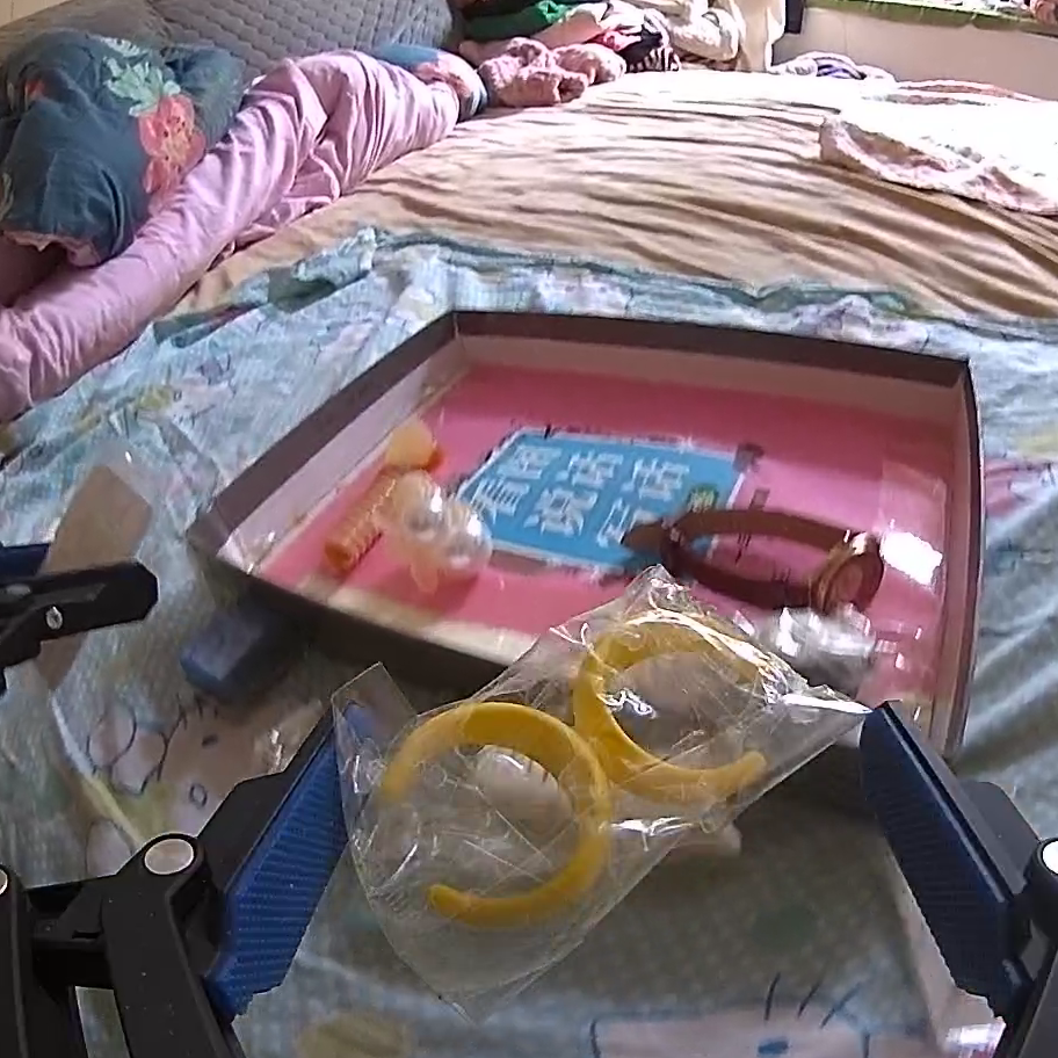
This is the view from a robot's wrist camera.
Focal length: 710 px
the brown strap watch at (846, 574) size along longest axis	9.7 centimetres
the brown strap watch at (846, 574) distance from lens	23.4 centimetres
